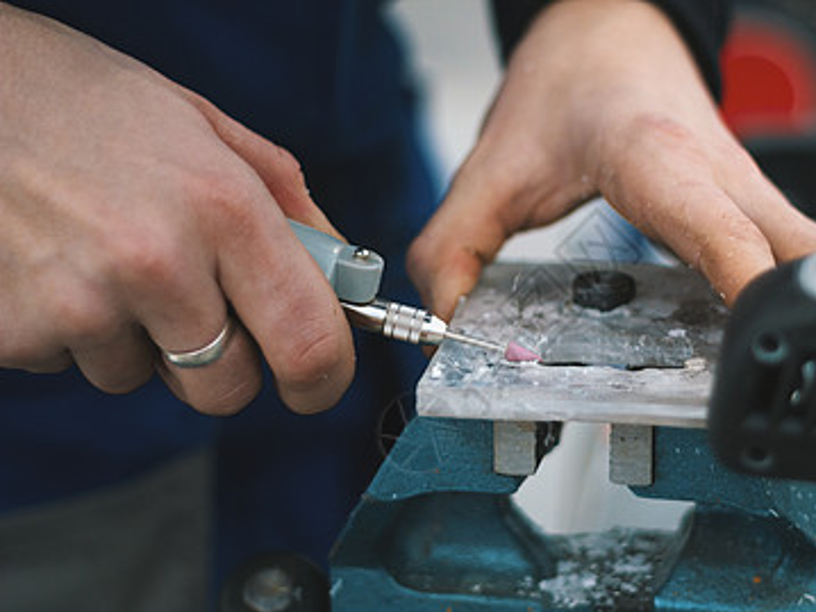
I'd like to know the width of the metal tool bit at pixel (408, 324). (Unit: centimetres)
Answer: Close to 1 cm.
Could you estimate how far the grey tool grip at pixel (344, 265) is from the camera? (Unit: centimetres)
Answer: I'd say 44 cm.
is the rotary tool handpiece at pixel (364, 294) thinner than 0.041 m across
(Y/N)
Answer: Y
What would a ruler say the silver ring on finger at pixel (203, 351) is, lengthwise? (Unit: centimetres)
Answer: around 2 cm
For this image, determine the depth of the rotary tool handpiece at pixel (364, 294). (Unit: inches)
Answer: About 17 in from the camera.
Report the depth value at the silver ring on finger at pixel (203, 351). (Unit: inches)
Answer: 17 in from the camera.
